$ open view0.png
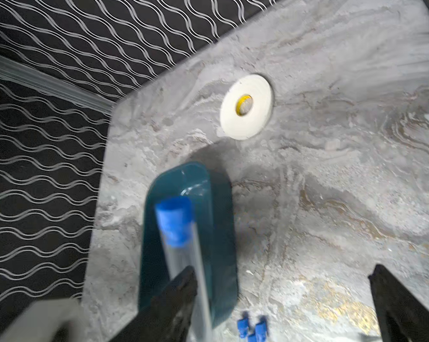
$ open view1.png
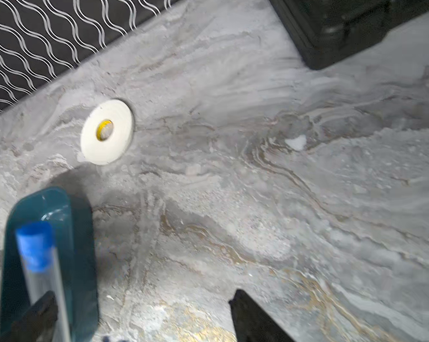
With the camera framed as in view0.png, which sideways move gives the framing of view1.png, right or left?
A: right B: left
A: right
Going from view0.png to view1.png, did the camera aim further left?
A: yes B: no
B: no
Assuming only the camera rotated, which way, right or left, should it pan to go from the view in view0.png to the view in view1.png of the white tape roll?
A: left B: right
B: right
